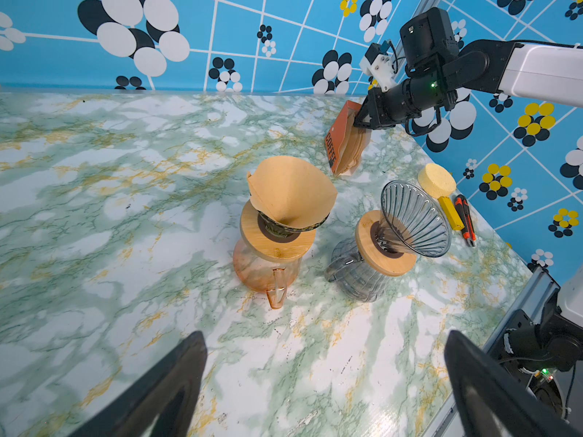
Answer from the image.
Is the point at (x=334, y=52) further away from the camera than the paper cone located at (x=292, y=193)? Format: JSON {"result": true}
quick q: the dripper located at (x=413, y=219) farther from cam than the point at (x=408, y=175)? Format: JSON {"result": false}
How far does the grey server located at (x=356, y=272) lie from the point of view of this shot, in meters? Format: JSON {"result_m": 0.37}
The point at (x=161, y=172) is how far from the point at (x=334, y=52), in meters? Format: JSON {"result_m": 0.57}
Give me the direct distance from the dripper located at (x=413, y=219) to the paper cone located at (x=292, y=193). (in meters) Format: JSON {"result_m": 0.18}
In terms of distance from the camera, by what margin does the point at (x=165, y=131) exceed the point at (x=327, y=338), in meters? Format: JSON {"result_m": 0.12}
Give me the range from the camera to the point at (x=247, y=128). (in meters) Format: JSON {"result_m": 0.56}
